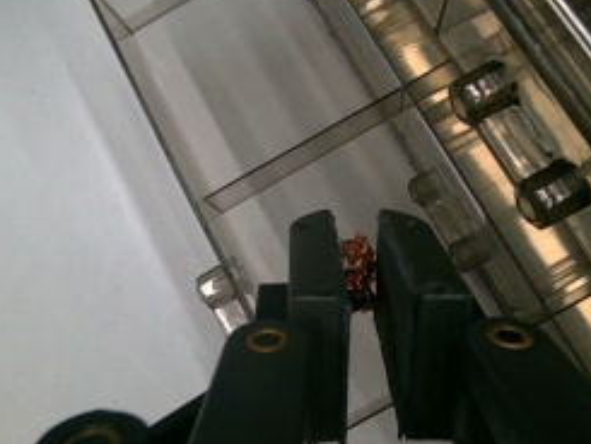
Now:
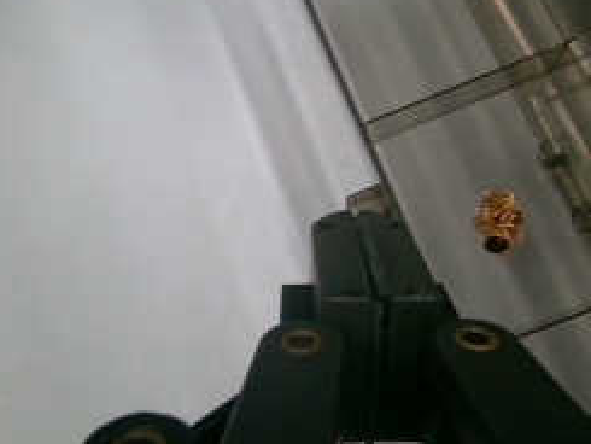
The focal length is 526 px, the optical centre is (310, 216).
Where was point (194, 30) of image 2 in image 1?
[51, 95]
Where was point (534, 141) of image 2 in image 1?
[406, 176]
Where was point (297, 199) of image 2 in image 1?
[176, 264]
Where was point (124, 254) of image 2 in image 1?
[0, 348]
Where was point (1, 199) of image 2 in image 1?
out of view
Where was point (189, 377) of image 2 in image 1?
out of view
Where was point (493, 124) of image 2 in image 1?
[367, 161]
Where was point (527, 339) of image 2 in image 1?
hidden
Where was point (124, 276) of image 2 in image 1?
[2, 371]
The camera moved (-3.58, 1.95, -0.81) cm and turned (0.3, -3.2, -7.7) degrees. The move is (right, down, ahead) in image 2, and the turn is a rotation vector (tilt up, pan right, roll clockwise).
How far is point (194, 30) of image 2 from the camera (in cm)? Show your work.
Match in image 1: (51, 95)
Lens distortion: small
With the camera's turn undone = (51, 95) rotated by (-0.3, 3.2, 7.7) degrees = (104, 70)
Disparity in x = 104 − 194 = -90 px
Pixels from centre = 104 − 310 = -206 px
Depth = (focal length × move right − pixels from centre × move ahead) ÷ disparity = (526 × (-3.58) − (-206) × (-0.81)) ÷ (-90) = (-1883.08 − 166.86) ÷ (-90) = -2049.94 ÷ (-90) = 22.8 cm
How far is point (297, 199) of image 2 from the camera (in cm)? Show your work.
Match in image 1: (176, 264)
Lens distortion: small
With the camera's turn undone = (176, 264) rotated by (-0.3, 3.2, 7.7) degrees = (201, 250)
Disparity in x = 201 − 297 = -96 px
Pixels from centre = 201 − 310 = -109 px
Depth = (focal length × move right − pixels from centre × move ahead) ÷ disparity = (526 × (-3.58) − (-109) × (-0.81)) ÷ (-96) = (-1883.08 − 88.29) ÷ (-96) = -1971.37 ÷ (-96) = 20.5 cm
